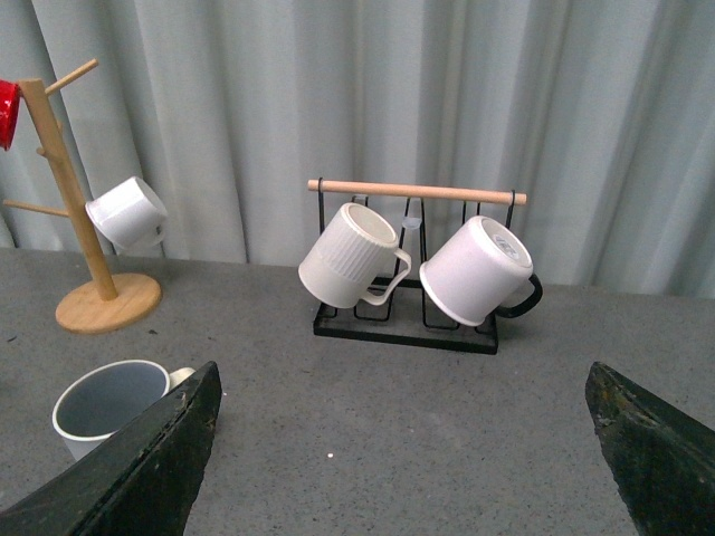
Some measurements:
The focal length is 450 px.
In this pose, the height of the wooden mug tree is 28.4 centimeters.
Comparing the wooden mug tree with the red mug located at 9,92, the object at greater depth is the wooden mug tree.
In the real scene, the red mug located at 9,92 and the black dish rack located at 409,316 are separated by 50.0 centimeters, point to point.
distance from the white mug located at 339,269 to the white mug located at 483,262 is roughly 15.2 centimeters
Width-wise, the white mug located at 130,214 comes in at 7.8 centimeters.
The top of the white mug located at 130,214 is 16.7 centimeters above the table.
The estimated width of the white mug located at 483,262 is 10.9 centimeters.
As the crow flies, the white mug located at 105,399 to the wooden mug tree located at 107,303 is 27.6 centimeters.
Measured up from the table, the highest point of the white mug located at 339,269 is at 16.1 centimeters.
